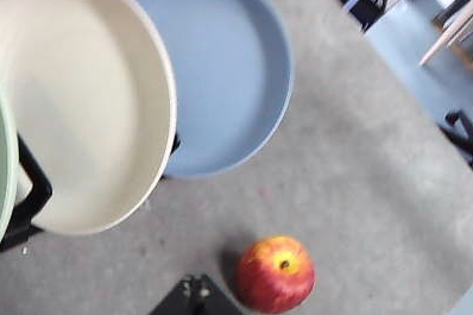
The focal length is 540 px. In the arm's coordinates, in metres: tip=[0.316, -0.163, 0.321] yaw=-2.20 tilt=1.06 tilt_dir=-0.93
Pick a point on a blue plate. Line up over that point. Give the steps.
Blue plate: pixel (225, 36)
Where the gripper would land: below the picture
Offset right in the picture ≈ 0.118 m
Offset up in the picture ≈ 0.353 m
Picture right, in the arm's axes = (cos(yaw), sin(yaw)) = (cos(-2.20), sin(-2.20)) = (-0.589, -0.808)
Picture up, in the arm's axes = (-sin(yaw), cos(yaw)) = (0.808, -0.589)
Move = offset right × picture right + offset up × picture up = 0.118 × (-0.589, -0.808) + 0.353 × (0.808, -0.589) = (0.216, -0.303) m
New position = tip + move = (0.316, -0.163) + (0.216, -0.303) = (0.532, -0.466) m
Length of the move = √(0.216² + (-0.303)²) = 0.372 m
Lined up before the move (within 0.02 m)? 0.372 ≥ 0.02, so no
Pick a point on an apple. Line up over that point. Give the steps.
Apple: pixel (275, 268)
Where the gripper would land: below the picture
Offset right in the picture ≈ 0.212 m
Offset up in the picture ≈ 0.173 m
Picture right, in the arm's axes = (cos(yaw), sin(yaw)) = (cos(-2.20), sin(-2.20)) = (-0.589, -0.808)
Picture up, in the arm's axes = (-sin(yaw), cos(yaw)) = (0.808, -0.589)
Move = offset right × picture right + offset up × picture up = 0.212 × (-0.589, -0.808) + 0.173 × (0.808, -0.589) = (0.015, -0.273) m
New position = tip + move = (0.316, -0.163) + (0.015, -0.273) = (0.331, -0.436) m
Length of the move = √(0.015² + (-0.273)²) = 0.273 m
Lined up before the move (within 0.02 m)? 0.273 ≥ 0.02, so no
